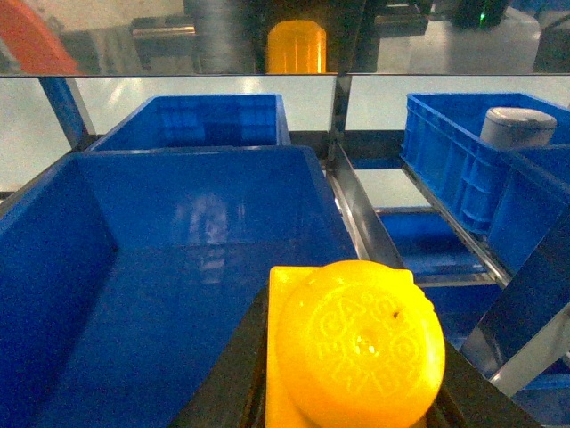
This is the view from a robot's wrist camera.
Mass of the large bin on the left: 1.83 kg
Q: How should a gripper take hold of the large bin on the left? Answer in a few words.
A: Grip it firmly by the rim.
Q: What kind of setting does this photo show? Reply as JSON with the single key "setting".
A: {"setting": "a work area with bins and metal rails"}
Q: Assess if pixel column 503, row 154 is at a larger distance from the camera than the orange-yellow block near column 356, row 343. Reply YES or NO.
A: YES
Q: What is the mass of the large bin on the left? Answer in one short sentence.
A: The large bin on the left has a mass of 1.83 kg.
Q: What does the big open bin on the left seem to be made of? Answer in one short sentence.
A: It seems to be made of plastic.
